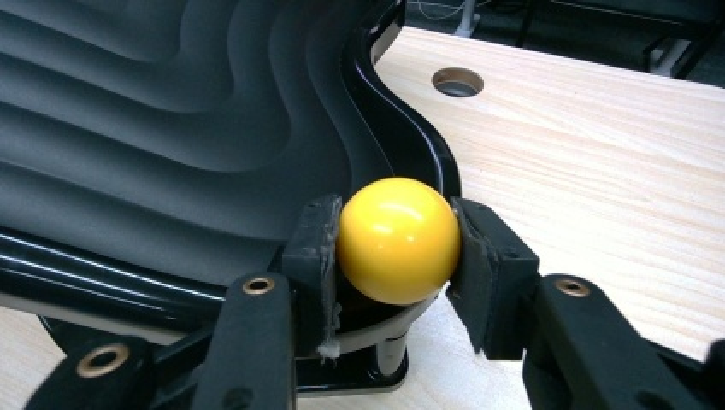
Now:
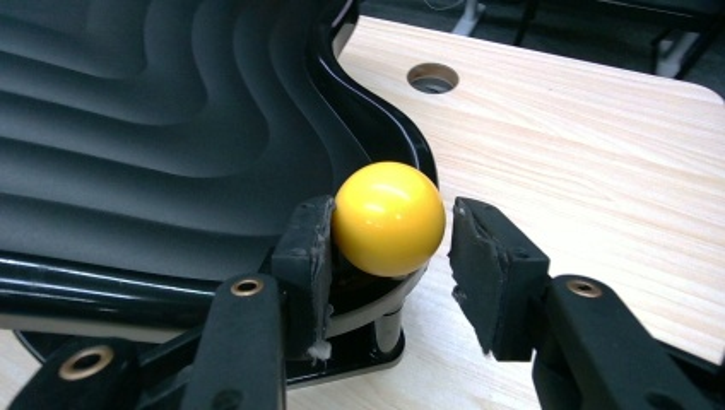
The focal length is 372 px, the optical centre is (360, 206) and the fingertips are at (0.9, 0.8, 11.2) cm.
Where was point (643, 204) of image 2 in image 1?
[681, 204]
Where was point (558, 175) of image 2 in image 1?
[593, 176]
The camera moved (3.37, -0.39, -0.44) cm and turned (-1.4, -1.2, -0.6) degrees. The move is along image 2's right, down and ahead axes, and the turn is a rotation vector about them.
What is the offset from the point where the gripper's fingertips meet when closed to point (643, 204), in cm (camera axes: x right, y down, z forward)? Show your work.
Match in image 1: (681, 204)
Lens distortion: small
Corrected for the turn = (681, 204) rotated by (1.4, 1.2, 0.6) degrees = (695, 198)
Parallax in x = 695 - 643 = 52 px
Pixels from centre = 695 - 360 = 335 px
Depth = (focal length · move right - pixels from centre · move ahead) / parallax = (372 · 3.37 - 335 · (-0.44)) / 52 = (1253.64 - (-147.4)) / 52 = 1401.04 / 52 = 26.9 cm
Right of the camera ≈ 20.7 cm
Down from the camera ≈ -0.1 cm
Offset = (right, down, depth) - fingertips = (20.7, -0.1, 26.9) - (0.9, 0.8, 11.2) = (19.8, -0.9, 15.7) cm
If I closed now, would that point be between the fingertips? no
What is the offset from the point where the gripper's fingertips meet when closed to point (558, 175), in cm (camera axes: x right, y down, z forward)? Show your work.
Match in image 1: (593, 176)
Lens distortion: small
Corrected for the turn = (593, 176) rotated by (1.4, 1.2, 0.6) degrees = (605, 169)
Parallax in x = 605 - 558 = 47 px
Pixels from centre = 605 - 360 = 245 px
Depth = (focal length · move right - pixels from centre · move ahead) / parallax = (372 · 3.37 - 245 · (-0.44)) / 47 = (1253.64 - (-107.8)) / 47 = 1361.44 / 47 = 29.0 cm
Right of the camera = (x - centre x) · depth / focal length = (558 - 360) · 29.0 / 372 = 15.4 cm
Down from the camera = (y - centre y) · depth / focal length = (175 - 206) · 29.0 / 372 = -2.4 cm
Offset = (right, down, depth) - fingertips = (15.4, -2.4, 29.0) - (0.9, 0.8, 11.2) = (14.5, -3.2, 17.8) cm
If I closed now, would that point be between the fingertips? no
